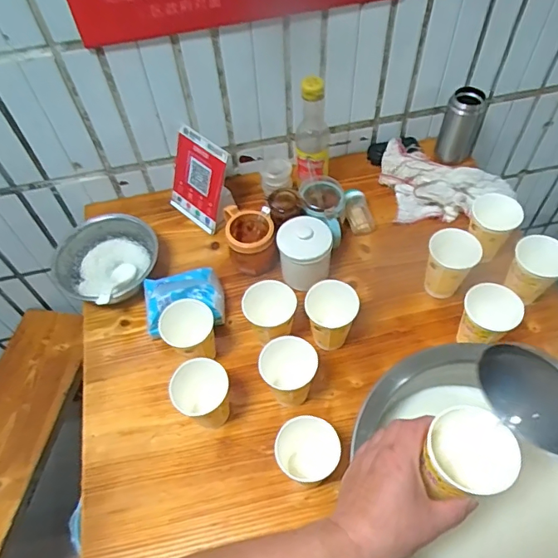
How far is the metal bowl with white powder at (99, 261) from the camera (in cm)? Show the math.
Opposite edges: (52, 258), (157, 258)
Physical span ≈ 18.6 cm
Span in the image = 157 - 52 = 105 px
Focal length ≈ 480 px
Distance = focal length · physical span / span in the image = 480 · 18.6 / 105 = 85.0 cm
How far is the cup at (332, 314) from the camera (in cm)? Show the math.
Opposite edges: (331, 279), (331, 350)
Physical span ≈ 10.9 cm
Span in the image = 350 - 279 = 71 px
Distance = focal length · physical span / span in the image = 480 · 10.9 / 71 = 73.7 cm
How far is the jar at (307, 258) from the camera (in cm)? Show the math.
Opposite edges: (304, 215), (304, 291)
Physical span ≈ 12.7 cm
Span in the image = 291 - 215 = 76 px
Distance = focal length · physical span / span in the image = 480 · 12.7 / 76 = 80.2 cm
